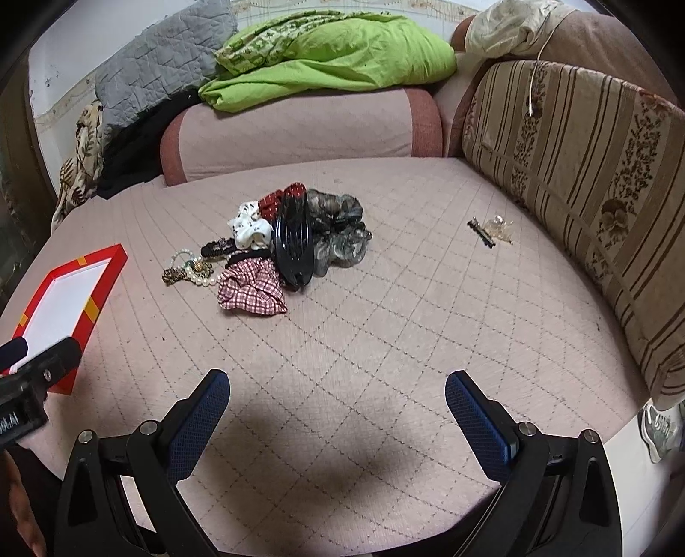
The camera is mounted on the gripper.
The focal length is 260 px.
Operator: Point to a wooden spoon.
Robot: I can't spot any wooden spoon.
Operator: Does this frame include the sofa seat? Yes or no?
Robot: Yes.
